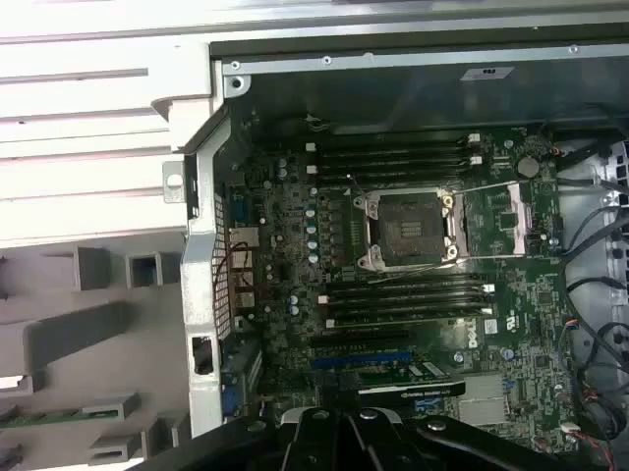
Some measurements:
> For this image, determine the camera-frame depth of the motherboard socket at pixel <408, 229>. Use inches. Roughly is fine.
The distance between the lens and the motherboard socket at pixel <408, 229> is 14 inches.
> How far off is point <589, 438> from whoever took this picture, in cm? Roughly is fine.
The range from the camera to point <589, 438> is 35 centimeters.
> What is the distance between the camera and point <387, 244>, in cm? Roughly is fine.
The range from the camera to point <387, 244> is 36 centimeters.
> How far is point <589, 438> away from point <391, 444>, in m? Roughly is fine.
Going straight from point <589, 438> to point <391, 444> covers 0.36 meters.
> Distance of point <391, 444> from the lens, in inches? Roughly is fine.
Seen from the camera, point <391, 444> lies at a depth of 4 inches.
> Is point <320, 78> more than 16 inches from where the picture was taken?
Nope
